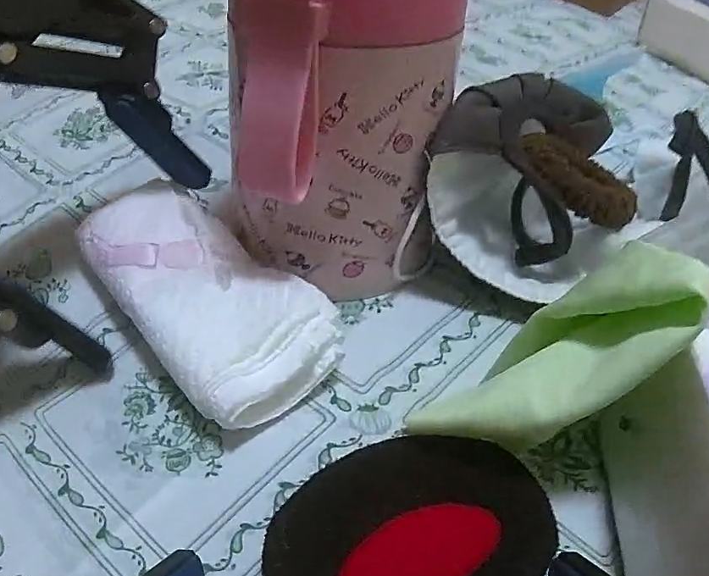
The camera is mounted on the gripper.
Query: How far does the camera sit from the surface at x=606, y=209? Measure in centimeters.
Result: 22.8 centimeters
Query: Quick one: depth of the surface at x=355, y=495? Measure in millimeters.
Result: 176 millimeters
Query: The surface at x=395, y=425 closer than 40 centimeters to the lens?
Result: Yes
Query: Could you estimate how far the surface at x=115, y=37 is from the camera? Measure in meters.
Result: 0.210 meters
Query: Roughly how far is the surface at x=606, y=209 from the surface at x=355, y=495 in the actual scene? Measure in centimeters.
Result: 14.2 centimeters
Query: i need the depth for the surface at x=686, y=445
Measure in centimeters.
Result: 14.1 centimeters
